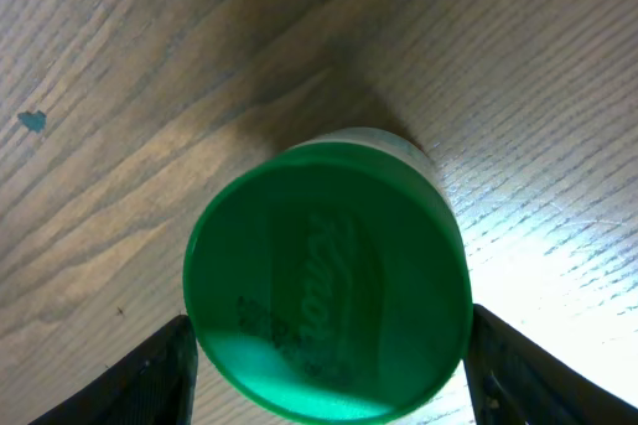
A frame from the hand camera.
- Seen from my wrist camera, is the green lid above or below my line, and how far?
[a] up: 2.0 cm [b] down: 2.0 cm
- a
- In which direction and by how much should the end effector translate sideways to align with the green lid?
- Right: 0.2 cm.
